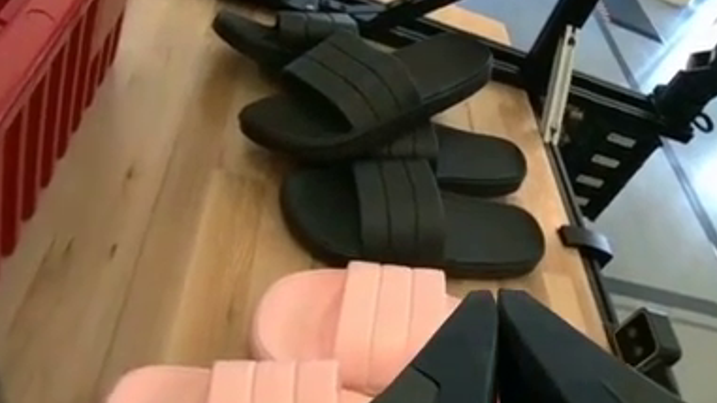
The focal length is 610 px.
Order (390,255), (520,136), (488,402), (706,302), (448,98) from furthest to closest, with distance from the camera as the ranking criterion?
1. (706,302)
2. (520,136)
3. (448,98)
4. (390,255)
5. (488,402)

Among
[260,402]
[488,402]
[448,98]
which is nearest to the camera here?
[488,402]

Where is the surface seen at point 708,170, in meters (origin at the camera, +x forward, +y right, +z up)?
(2.949, 1.821, 0.163)

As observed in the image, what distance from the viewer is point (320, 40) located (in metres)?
0.603

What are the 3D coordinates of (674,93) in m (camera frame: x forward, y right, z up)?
(0.842, 0.465, 0.160)

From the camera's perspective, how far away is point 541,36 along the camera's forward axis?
78.7 centimetres

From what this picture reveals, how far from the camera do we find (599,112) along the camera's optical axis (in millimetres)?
853

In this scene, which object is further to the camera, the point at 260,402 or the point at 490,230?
the point at 490,230

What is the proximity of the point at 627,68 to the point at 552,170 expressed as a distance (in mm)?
3090

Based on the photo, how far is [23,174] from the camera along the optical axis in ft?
1.196

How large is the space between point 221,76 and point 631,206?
226.2 centimetres

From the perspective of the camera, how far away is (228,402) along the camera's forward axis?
339 mm

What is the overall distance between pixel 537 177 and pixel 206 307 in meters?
0.414

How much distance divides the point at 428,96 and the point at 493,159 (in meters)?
0.120

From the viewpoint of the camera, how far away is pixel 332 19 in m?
0.617

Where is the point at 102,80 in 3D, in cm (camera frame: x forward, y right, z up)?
(56.1, -21.8, 10.4)

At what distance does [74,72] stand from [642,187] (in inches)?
104.37

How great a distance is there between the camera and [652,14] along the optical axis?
14.167ft

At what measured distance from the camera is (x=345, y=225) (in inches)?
19.64

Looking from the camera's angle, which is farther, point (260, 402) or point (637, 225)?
point (637, 225)

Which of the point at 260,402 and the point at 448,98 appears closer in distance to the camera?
the point at 260,402

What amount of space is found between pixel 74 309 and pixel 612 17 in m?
4.211

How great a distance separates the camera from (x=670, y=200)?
2.625 m
